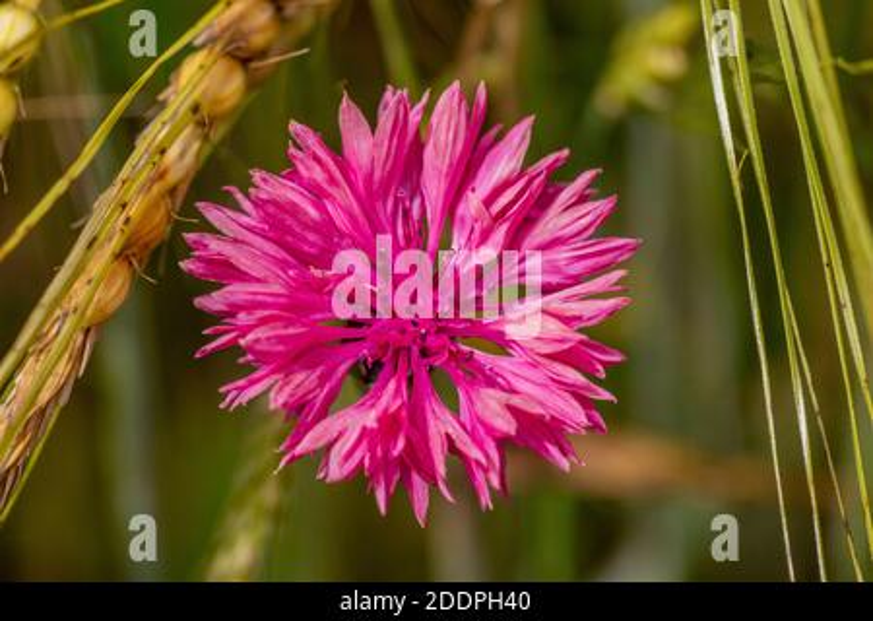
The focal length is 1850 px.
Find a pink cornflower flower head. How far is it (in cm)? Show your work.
Position in the image: (416, 344)
Edge pixels: (187, 235), (621, 359)
Apparent size = √((621 − 187)² + (359 − 235)²) = 451 px
Physical size ≈ 4.0 cm
Depth = focal length × physical size ÷ apparent size = 1850 × 4.0 ÷ 451 = 16.4 cm
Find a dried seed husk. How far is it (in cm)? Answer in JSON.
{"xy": [214, 82], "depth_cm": 15.6}
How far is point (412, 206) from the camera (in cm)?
17.5
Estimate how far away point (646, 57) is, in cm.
21.7
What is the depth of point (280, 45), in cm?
16.3
